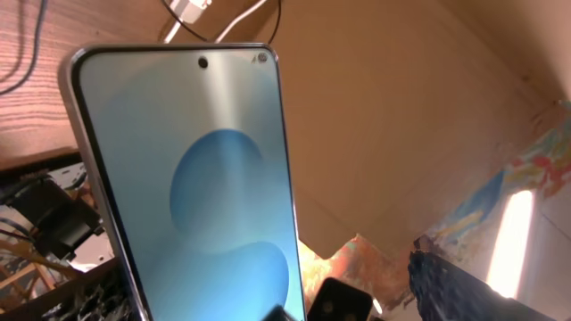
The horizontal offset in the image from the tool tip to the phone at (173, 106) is 31 mm to the left.
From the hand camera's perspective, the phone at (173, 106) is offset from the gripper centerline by 50 mm up.
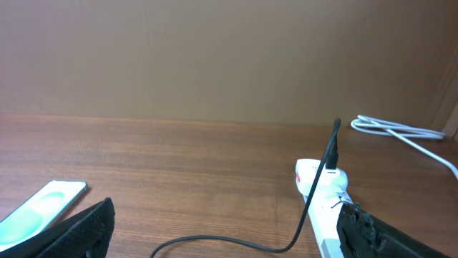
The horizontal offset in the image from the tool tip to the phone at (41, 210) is 274 mm to the left.
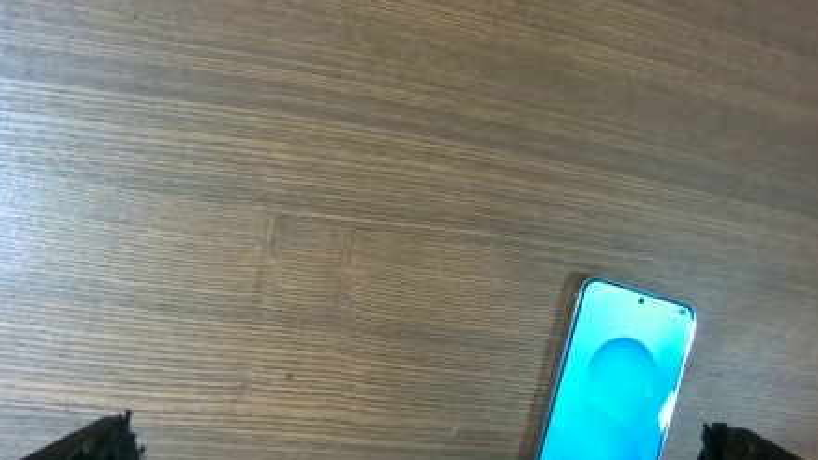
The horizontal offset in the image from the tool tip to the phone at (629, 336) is 105 mm to the right.
